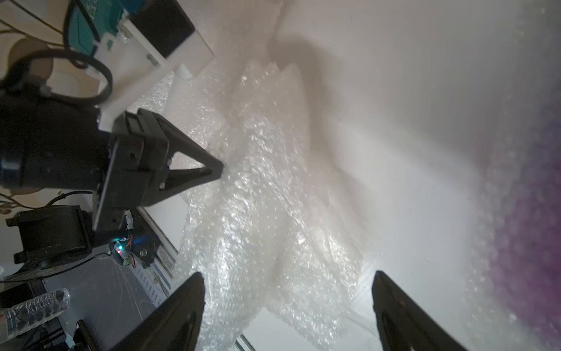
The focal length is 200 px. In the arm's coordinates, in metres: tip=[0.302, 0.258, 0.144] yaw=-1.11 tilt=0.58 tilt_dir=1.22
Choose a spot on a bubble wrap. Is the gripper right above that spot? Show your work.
Bubble wrap: pixel (513, 296)
Spot straight below the gripper: (332, 216)
Gap right in the image ≈ 0.145 m
Gap up in the image ≈ -0.047 m
Image right, in the arm's axes = (cos(yaw), sin(yaw)) = (cos(-1.11), sin(-1.11)) = (0.445, -0.896)
Image up, in the arm's axes = (-sin(yaw), cos(yaw)) = (0.896, 0.445)
Move = gap right × image right + gap up × image up = 0.145 × (0.445, -0.896) + (-0.047) × (0.896, 0.445) = (0.022, -0.151) m
New position = tip + move = (0.302, 0.258) + (0.022, -0.151) = (0.324, 0.107) m
Length of the move = √(0.022² + (-0.151)²) = 0.153 m
Lined up (within 0.02 m)? 0.153 ≥ 0.02, so no
